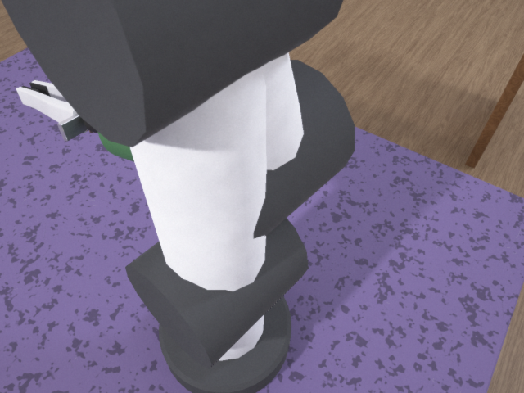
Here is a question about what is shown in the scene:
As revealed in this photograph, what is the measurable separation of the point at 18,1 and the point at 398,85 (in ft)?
5.85

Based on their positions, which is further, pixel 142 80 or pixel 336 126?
pixel 336 126

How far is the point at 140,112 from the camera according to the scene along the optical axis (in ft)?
0.47

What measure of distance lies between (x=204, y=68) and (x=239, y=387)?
1.068ft

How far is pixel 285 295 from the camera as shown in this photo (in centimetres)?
48.8

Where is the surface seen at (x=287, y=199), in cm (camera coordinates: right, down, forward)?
(1.7, 0.2, 28.8)

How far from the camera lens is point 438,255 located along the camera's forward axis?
1.717 feet

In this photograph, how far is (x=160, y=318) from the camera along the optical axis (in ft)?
1.17

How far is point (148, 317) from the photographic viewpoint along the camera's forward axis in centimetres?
47.0

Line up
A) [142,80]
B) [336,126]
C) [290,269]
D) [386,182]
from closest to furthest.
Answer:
[142,80]
[336,126]
[290,269]
[386,182]

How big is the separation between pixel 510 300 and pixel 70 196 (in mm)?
545

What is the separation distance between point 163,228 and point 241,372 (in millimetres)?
202

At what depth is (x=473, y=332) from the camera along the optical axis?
46.3 cm

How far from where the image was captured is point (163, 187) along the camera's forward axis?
0.23 m

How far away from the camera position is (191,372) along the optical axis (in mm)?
400

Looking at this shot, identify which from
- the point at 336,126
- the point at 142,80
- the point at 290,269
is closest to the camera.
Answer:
the point at 142,80

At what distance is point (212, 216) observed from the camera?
24.1 cm

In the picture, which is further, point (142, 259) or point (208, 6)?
point (142, 259)

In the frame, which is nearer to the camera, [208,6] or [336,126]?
[208,6]

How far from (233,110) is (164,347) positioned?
0.970 ft

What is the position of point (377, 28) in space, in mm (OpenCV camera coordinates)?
(545, -792, 2067)

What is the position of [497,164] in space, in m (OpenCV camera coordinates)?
(0.808, -0.111, 1.508)

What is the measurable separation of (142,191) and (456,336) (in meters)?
0.41
